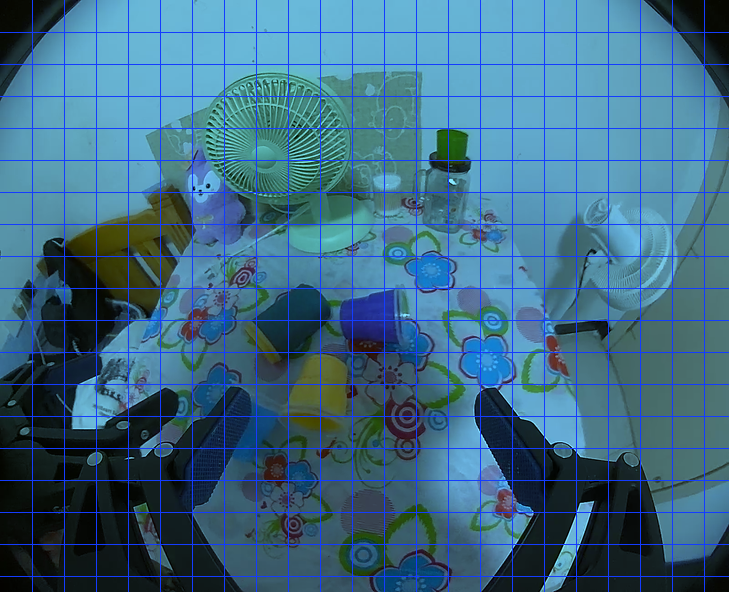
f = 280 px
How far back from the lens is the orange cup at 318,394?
Approximately 27.1 cm

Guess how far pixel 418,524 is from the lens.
Approximately 23.2 cm

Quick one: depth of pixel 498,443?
Approximately 8.6 cm

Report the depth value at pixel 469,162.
Approximately 39.2 cm

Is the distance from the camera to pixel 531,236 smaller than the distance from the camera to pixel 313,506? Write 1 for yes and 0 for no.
0

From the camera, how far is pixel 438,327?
Approximately 37.8 cm

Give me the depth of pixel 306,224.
Approximately 51.4 cm

